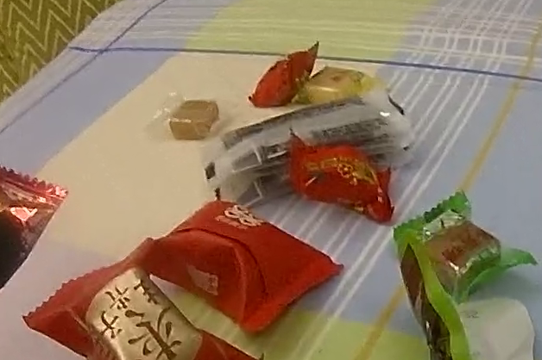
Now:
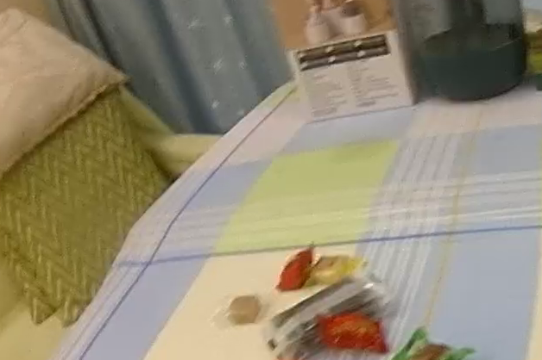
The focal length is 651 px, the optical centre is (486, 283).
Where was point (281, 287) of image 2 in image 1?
[256, 99]
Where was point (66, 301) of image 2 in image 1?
hidden
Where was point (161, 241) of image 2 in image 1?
[128, 28]
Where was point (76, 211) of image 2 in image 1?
[75, 13]
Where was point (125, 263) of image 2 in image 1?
[76, 49]
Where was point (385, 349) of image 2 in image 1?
[388, 215]
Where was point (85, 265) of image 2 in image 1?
hidden
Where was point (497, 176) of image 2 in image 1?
out of view
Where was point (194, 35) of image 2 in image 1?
out of view
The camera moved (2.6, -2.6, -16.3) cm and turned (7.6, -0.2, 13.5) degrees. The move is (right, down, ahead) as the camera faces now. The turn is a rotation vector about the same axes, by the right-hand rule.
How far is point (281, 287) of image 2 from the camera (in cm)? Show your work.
Same point in image 1: (256, 99)
Lens distortion: too large to triangulate
Estimated depth ≈ 47.7 cm
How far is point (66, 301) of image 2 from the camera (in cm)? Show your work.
Same point in image 1: hidden, so can't triangulate
Estimated depth ≈ 110.9 cm
